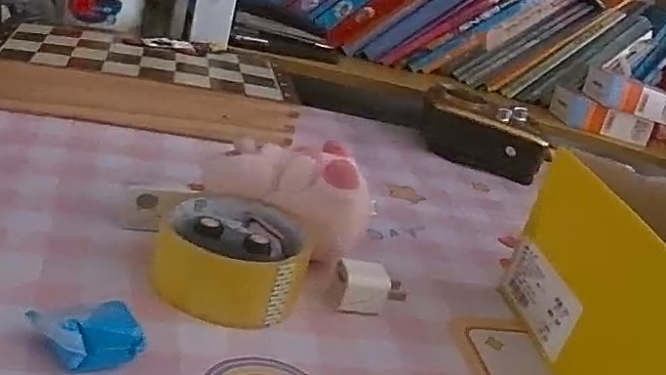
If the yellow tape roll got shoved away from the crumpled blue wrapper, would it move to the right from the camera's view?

yes

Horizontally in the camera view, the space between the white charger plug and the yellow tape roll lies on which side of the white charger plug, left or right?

left

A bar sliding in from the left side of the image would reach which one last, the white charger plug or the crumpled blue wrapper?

the white charger plug

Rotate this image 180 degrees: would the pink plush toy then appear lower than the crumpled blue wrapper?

yes

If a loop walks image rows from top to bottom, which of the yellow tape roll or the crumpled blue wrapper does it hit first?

the yellow tape roll

